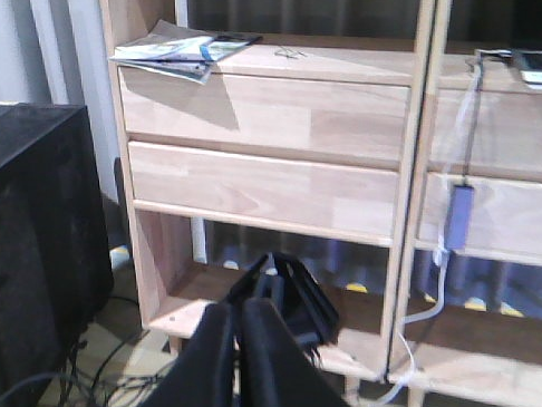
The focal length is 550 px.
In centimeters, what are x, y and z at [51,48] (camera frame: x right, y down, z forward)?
(-62.3, -44.2, 154.3)

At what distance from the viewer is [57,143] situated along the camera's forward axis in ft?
4.214

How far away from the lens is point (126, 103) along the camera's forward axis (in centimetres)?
110.5

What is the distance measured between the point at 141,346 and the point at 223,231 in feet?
1.307

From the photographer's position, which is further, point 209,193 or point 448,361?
point 448,361

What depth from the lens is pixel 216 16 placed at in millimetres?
1355

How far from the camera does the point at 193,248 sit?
165.8cm

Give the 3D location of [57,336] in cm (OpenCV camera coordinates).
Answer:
(-52.3, 32.6, 133.1)

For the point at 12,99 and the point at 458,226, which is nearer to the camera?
the point at 458,226

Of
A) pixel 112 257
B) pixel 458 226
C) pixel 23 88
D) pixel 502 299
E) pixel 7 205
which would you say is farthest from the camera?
pixel 112 257

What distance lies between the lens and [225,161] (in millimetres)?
1104

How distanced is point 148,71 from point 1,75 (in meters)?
0.764

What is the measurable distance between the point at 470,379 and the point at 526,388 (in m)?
0.113

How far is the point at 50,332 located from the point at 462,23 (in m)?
1.164

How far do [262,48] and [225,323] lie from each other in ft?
3.549

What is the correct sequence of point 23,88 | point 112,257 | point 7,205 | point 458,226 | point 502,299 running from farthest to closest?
point 112,257
point 23,88
point 502,299
point 7,205
point 458,226

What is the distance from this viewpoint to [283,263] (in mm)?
1323

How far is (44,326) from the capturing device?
126.7 cm

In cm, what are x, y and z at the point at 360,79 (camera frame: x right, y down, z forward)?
(15.3, -21.3, 95.8)

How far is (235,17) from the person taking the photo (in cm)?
134.5

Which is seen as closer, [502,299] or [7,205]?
[7,205]

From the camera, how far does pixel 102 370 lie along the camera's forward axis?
1387 millimetres

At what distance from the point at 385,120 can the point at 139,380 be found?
87.3 centimetres
